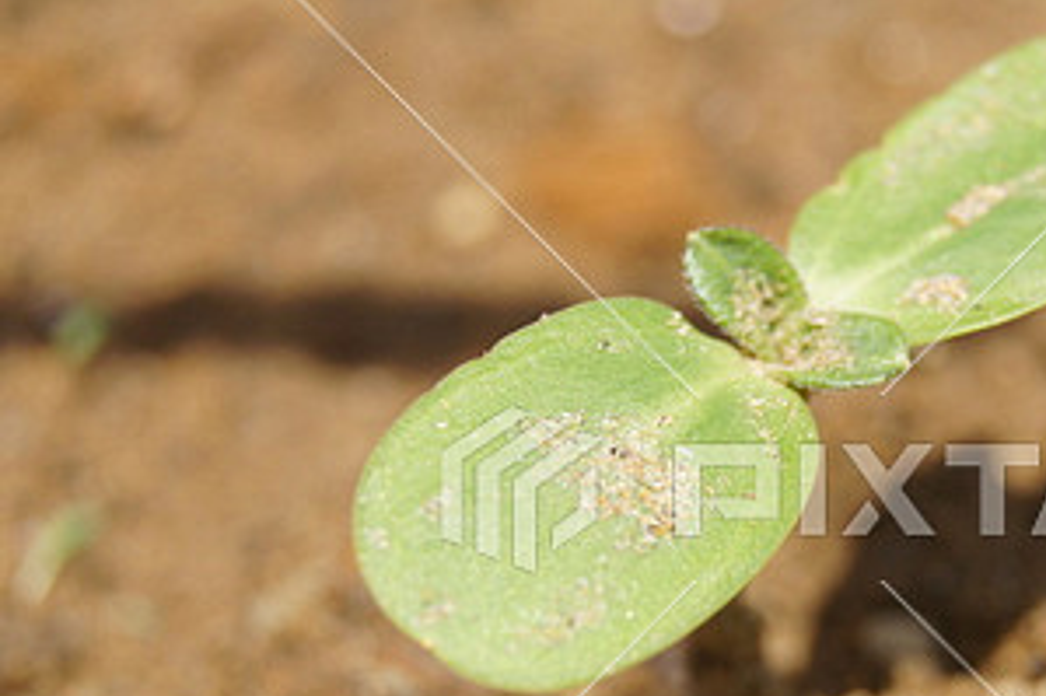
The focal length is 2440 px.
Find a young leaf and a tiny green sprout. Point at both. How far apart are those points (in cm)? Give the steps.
Young leaf: pixel (582, 494), depth ≈ 12.2 cm
Tiny green sprout: pixel (725, 431), depth ≈ 12.7 cm
Offset in the image plane ≈ 0.8 cm
Depth offset = 12.7 − 12.2 = 0.5 cm
Distance = √(offset in the image plane² + depth offset²) = √(0.8² + 0.5²) = 0.9 cm
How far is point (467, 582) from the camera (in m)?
0.12
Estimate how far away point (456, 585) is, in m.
0.12
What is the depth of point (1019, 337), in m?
0.18
